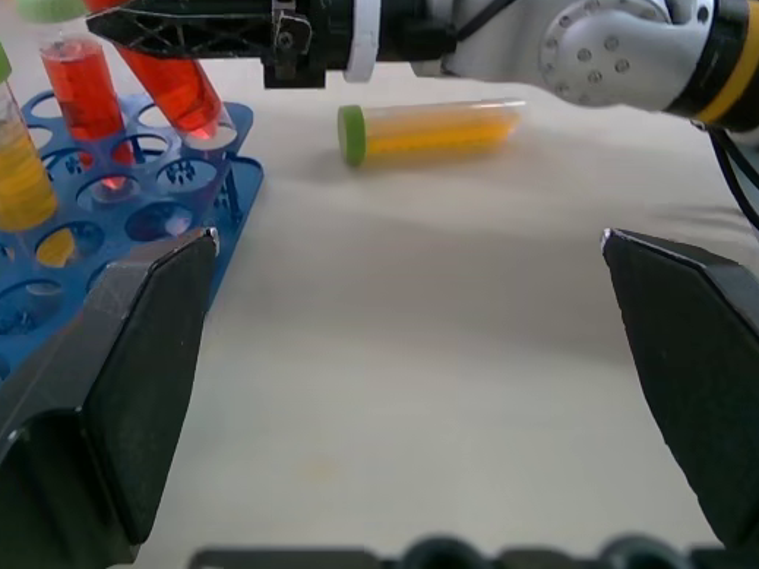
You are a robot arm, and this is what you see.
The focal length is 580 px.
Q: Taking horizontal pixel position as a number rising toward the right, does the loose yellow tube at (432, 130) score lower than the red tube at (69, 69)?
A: no
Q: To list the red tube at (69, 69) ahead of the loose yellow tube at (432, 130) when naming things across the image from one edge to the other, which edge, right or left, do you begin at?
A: left
